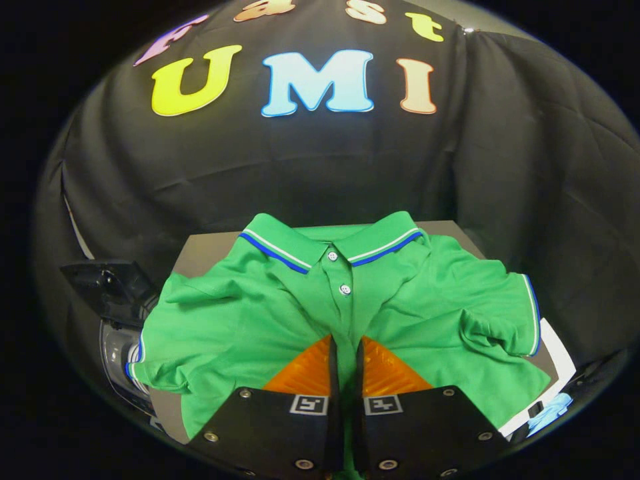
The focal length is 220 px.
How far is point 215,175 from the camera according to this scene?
635 mm

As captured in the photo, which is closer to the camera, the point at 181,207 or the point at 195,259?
the point at 195,259

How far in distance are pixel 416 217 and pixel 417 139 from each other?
396 millimetres

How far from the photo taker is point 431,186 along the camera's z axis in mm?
805

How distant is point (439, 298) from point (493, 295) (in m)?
0.060

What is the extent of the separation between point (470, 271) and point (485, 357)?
103 millimetres

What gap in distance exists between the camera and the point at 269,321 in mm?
158

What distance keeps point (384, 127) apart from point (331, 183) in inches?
11.59

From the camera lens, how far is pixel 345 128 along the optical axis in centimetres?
62.0

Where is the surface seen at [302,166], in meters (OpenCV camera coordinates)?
(-0.065, -0.279, 0.686)

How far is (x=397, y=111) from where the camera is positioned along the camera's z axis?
1.940 ft

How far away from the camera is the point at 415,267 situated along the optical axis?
189 mm

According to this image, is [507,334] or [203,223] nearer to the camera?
[507,334]

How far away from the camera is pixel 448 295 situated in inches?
6.51

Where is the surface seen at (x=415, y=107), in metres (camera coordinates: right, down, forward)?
(0.311, -0.553, 0.584)

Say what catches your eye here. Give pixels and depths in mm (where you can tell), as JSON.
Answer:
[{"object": "dark machine", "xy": [113, 313]}, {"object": "grey table", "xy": [206, 250], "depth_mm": 245}, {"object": "green polo shirt", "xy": [239, 320], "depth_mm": 157}]

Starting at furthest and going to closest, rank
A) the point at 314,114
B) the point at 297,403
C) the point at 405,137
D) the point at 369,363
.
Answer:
the point at 405,137 → the point at 314,114 → the point at 369,363 → the point at 297,403

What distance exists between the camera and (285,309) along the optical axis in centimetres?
16.4
